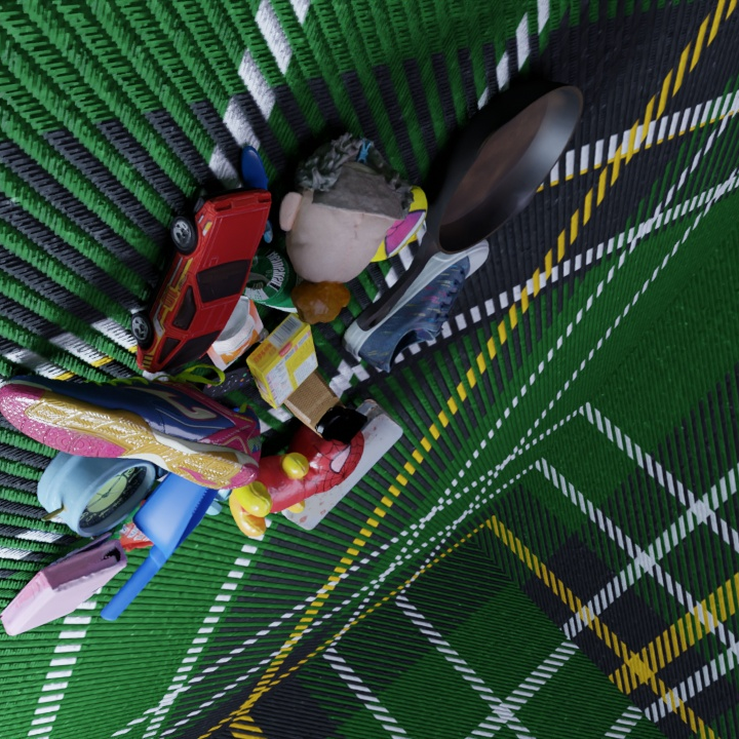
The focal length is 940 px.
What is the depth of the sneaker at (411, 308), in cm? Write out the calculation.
Edge pixels: (355, 358), (489, 246)
True size across the line of sight ~ 22.4 cm
Size in the image = sqrt((489 - 355)**2 + (358 - 246)**2) = 175 px
Distance from the camera = focal length * true size / size in the image = 940 * 22.4 / 175 = 120.3 cm
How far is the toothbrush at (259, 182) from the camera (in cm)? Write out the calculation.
Edge pixels: (243, 147), (272, 240)
True size across the line of sight ~ 8.4 cm
Size in the image = sqrt((272 - 243)**2 + (240 - 147)**2) = 97 px
Distance from the camera = focal length * true size / size in the image = 940 * 8.4 / 97 = 81.4 cm
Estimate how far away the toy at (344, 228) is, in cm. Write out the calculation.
Edge pixels: (388, 162), (293, 303)
True size across the line of sight ~ 15.5 cm
Size in the image = sqrt((388 - 293)**2 + (303 - 162)**2) = 170 px
Distance from the camera = focal length * true size / size in the image = 940 * 15.5 / 170 = 85.7 cm
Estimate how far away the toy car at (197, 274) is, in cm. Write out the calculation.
Edge pixels: (244, 189), (165, 372)
True size across the line of sight ~ 17.2 cm
Size in the image = sqrt((244 - 165)**2 + (372 - 189)**2) = 199 px
Distance from the camera = focal length * true size / size in the image = 940 * 17.2 / 199 = 81.2 cm
